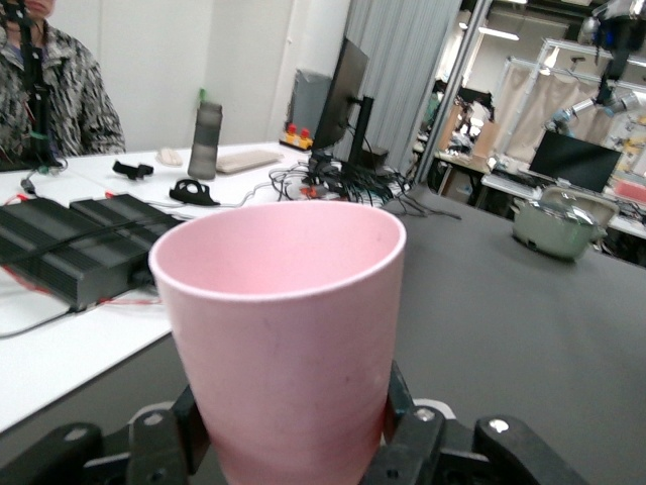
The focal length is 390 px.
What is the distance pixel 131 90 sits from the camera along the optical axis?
7.332 ft

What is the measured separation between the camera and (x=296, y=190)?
48.91 inches

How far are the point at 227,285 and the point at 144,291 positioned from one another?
1.671 feet

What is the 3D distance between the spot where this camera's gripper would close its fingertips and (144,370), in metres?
0.361

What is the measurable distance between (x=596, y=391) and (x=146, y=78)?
2.556m

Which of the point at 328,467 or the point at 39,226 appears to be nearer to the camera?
the point at 328,467

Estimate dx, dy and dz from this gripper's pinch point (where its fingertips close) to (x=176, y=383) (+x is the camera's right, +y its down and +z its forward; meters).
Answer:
(-0.162, 0.094, 0.281)

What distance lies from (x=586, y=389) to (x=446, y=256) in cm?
47.8

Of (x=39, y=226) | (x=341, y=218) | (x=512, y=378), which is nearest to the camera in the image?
(x=341, y=218)

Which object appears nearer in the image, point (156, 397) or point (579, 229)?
point (156, 397)

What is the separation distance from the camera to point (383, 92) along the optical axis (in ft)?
8.978

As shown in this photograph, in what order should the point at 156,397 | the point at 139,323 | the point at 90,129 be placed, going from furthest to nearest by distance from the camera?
the point at 90,129
the point at 139,323
the point at 156,397

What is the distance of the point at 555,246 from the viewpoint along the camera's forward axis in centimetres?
128.1

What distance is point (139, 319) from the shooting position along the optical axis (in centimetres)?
53.3

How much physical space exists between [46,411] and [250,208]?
0.382 metres

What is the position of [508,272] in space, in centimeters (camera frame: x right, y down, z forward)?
(49.9, 7.0, 106.9)

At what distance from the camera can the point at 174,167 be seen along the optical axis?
1161 millimetres

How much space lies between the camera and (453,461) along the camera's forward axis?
0.338 ft

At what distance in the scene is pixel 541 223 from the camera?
1.288m

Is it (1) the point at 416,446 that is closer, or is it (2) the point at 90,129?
(1) the point at 416,446

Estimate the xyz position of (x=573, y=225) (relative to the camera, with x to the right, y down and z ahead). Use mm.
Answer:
(791, -67, 1242)

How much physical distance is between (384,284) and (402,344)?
561 mm

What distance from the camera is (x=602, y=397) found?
2.085ft

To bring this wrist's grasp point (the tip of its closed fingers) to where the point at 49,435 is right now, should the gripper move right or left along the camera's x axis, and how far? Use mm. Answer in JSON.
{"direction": "left", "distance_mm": 63}

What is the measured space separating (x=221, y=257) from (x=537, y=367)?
0.695 metres

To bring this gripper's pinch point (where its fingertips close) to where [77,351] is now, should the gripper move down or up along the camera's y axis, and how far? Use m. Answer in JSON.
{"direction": "down", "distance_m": 0.061}

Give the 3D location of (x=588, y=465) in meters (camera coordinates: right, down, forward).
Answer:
(0.333, 0.277, 0.492)
